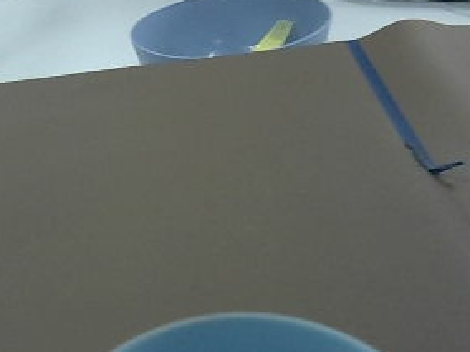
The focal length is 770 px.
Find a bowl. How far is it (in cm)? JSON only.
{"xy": [225, 23], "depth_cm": 82.4}
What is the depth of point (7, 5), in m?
1.241
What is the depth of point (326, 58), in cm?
62.5
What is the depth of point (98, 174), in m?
0.506
